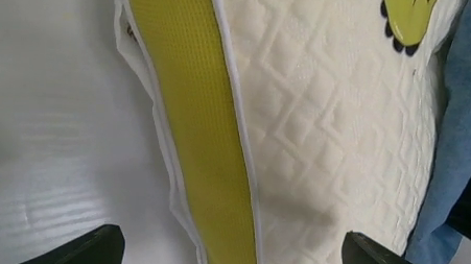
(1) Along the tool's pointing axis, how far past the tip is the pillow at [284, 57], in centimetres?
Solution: About 2.5 centimetres.
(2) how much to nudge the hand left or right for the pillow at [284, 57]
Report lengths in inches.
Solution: About 0.7 inches to the right, I think.
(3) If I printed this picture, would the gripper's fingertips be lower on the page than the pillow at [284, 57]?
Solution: Yes.
